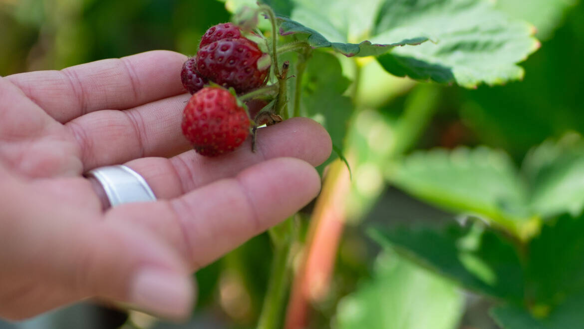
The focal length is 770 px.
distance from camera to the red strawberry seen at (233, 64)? 8.9in.
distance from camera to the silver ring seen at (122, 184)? 8.6in.
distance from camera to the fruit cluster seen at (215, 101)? 8.6in.
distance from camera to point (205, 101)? 8.6in.
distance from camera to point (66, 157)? 8.9in.
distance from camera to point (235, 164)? 9.0in.
